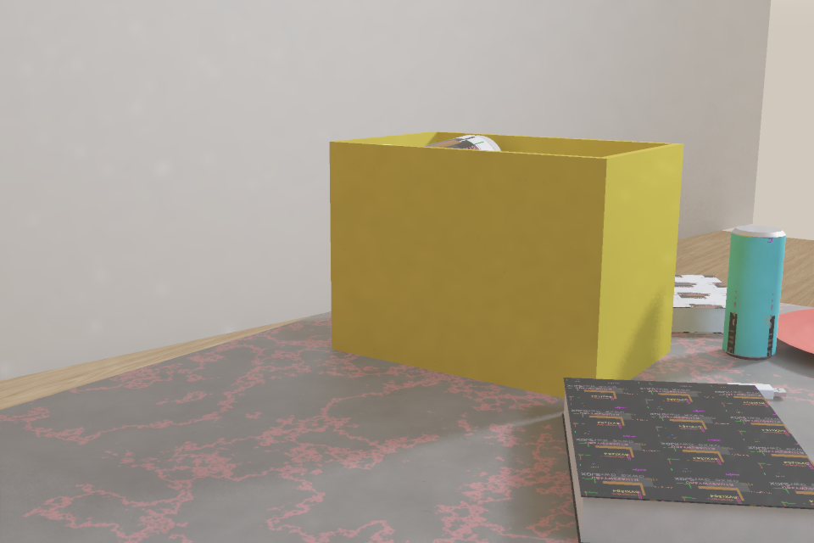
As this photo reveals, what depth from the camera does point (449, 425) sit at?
812mm

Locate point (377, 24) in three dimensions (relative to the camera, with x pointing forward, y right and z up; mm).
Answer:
(3559, -108, 914)

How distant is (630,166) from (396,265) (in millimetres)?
248

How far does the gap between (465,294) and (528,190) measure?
12.3cm

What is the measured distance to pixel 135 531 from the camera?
2.049 ft

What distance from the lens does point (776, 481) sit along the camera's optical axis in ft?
2.052

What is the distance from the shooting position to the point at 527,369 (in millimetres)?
896

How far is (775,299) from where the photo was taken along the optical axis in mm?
984

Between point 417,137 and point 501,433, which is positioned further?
point 417,137

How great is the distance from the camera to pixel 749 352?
992 mm

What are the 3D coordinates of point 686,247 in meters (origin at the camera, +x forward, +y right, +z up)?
(4.964, 1.440, 0.125)

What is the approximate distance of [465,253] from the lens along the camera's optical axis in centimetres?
91.2

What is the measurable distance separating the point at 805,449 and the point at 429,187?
15.80 inches

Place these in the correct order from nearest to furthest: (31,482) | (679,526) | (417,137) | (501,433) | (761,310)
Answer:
1. (679,526)
2. (31,482)
3. (501,433)
4. (761,310)
5. (417,137)

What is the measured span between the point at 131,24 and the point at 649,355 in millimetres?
2376

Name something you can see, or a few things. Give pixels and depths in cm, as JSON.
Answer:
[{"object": "can", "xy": [754, 292], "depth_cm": 97.9}]

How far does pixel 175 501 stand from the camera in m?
0.668
